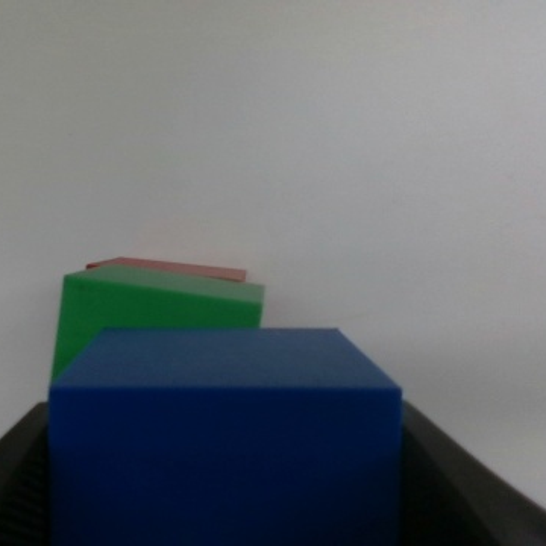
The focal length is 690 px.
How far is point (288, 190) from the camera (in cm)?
25.8
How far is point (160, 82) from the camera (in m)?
0.260
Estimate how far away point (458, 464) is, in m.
0.097
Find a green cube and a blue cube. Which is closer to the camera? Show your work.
Green cube: at (117, 296), depth: about 16.8 cm
Blue cube: at (225, 426), depth: about 10.6 cm
Comparison: 10.6 < 16.8
Closer to the camera: blue cube
